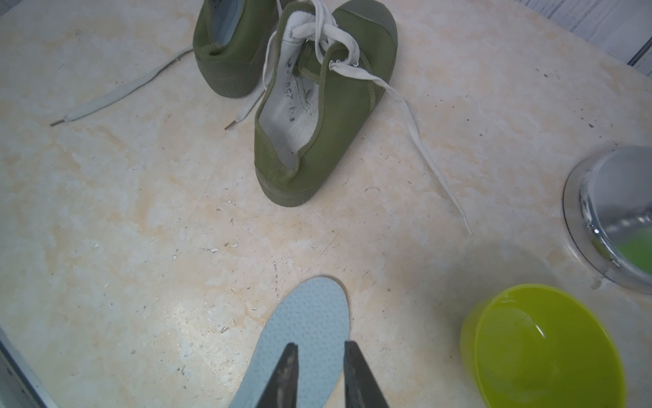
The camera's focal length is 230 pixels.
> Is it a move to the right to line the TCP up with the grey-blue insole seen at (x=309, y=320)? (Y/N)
N
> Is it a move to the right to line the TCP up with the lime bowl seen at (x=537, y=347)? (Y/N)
Y
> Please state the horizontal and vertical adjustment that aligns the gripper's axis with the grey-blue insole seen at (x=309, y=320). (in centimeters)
Left by 1.5 centimeters; down by 9.8 centimeters
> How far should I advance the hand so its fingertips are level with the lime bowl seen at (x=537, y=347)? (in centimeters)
Approximately 7.8 centimeters
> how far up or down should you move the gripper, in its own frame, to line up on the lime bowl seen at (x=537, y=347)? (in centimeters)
Down by 11.0 centimeters
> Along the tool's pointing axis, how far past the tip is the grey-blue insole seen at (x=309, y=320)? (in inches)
Approximately 3.7 inches
